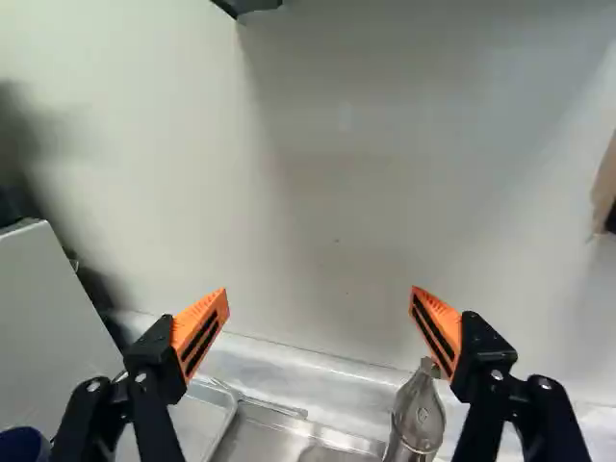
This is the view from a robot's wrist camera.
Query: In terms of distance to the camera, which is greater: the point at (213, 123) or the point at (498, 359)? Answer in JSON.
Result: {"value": "point at (213, 123)"}
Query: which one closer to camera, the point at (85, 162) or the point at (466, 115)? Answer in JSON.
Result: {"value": "point at (466, 115)"}
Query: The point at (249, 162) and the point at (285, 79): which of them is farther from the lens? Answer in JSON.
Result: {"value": "point at (249, 162)"}
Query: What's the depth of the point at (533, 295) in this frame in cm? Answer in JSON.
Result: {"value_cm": 24.6}
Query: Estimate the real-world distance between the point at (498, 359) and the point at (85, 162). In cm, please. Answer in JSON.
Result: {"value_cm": 50.3}
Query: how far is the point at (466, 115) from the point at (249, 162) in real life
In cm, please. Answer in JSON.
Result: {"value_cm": 21.6}
